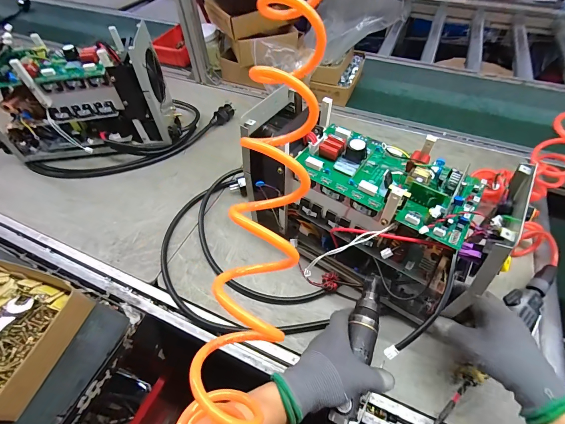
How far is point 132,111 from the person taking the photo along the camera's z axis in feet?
2.206

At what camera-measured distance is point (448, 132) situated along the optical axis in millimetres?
748

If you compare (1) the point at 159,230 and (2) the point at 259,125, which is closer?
(2) the point at 259,125

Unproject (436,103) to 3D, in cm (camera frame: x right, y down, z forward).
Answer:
(42.5, -29.8, 81.6)

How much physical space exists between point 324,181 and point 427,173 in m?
0.127

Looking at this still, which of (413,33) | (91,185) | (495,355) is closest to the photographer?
(495,355)

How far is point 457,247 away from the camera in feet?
1.085

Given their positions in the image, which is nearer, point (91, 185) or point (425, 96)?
point (91, 185)

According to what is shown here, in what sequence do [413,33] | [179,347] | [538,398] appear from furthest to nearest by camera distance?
[413,33] > [179,347] > [538,398]

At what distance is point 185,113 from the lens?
0.811 metres

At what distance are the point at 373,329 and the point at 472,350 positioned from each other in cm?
11.1

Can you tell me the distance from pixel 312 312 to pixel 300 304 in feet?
0.087

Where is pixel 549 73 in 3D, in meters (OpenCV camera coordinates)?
(1.307, -0.680, 1.452)

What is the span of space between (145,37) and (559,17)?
5.160ft

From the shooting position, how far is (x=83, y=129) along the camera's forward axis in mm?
715

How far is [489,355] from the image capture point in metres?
0.330

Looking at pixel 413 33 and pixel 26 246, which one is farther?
pixel 413 33

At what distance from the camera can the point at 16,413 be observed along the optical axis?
381mm

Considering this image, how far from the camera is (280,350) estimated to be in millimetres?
438

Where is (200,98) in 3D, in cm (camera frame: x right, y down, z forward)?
(-23.2, -32.2, 83.7)

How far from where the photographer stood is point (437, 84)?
89.5cm

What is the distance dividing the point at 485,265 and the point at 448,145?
513 mm

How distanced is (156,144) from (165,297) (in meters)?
0.398
